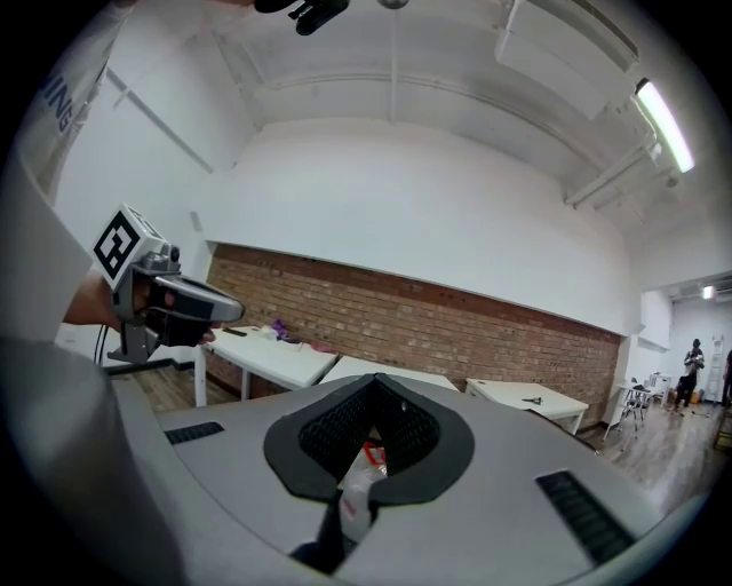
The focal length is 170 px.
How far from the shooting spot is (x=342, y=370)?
0.965 m

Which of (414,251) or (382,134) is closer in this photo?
(414,251)

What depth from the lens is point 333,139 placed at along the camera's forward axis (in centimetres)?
138.6

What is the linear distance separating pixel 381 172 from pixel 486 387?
73.50 inches

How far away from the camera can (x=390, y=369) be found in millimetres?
1169

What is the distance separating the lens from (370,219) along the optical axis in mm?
1247

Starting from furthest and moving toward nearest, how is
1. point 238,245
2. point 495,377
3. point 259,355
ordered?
1. point 238,245
2. point 495,377
3. point 259,355

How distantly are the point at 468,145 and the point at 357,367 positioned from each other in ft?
7.364

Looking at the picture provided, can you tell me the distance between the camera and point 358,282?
1.339 m

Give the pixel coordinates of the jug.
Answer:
(364, 468)

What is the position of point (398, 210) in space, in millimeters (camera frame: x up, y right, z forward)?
(622, 205, 1244)

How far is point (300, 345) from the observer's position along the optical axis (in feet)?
3.770

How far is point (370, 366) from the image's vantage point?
1132 mm

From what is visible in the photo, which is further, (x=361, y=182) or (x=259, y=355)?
(x=361, y=182)

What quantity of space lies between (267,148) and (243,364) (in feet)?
7.163

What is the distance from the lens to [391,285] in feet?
4.331

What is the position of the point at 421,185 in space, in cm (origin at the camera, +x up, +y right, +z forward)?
(86.2, 40.6, 126.1)

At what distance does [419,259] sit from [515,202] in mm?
1136
